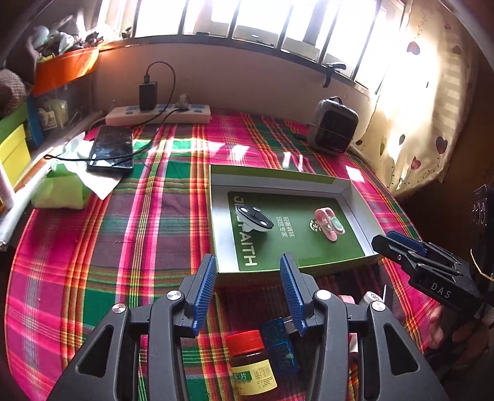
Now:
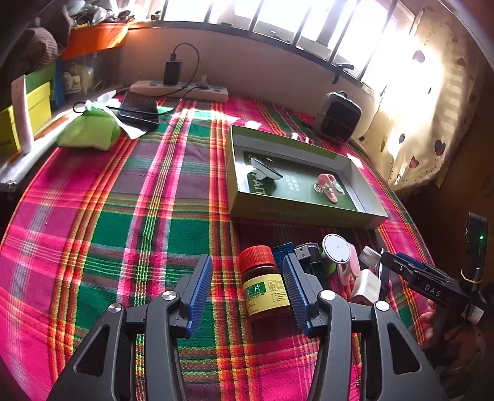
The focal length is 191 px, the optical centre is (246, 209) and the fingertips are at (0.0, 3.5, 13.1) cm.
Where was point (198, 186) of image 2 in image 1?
[177, 251]
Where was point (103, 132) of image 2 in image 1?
[73, 191]
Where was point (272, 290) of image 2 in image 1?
[258, 378]
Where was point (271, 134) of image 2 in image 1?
[257, 167]
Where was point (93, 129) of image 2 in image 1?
[63, 188]
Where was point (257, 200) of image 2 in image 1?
[241, 275]
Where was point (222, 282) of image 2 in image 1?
[212, 360]
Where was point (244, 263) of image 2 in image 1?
[231, 348]
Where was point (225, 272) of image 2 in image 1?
[214, 349]
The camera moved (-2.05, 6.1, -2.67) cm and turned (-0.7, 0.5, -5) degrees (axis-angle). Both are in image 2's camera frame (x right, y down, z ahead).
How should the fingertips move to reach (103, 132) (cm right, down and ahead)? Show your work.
Match in image 1: (73, 191)
Lens distortion: too large to triangulate
Depth: about 18.3 cm
Right of the camera: about -18.8 cm
Down from the camera: about -10.2 cm
From the fingertips = (right, down, depth) - fingertips = (-18.8, -10.2, 18.3) - (0.0, 3.5, 13.1) = (-18.8, -13.7, 5.2) cm
Is that point where the fingertips would close? no
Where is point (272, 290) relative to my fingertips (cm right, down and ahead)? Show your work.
Match in image 1: (258, 378)
Lens distortion: too large to triangulate
Depth: about 12.2 cm
Right of the camera: about 1.8 cm
Down from the camera: about 5.6 cm
From the fingertips = (right, down, depth) - fingertips = (1.8, 5.6, 12.2) - (0.0, 3.5, 13.1) = (1.8, 2.1, -0.9) cm
Is that point where the fingertips would close? maybe
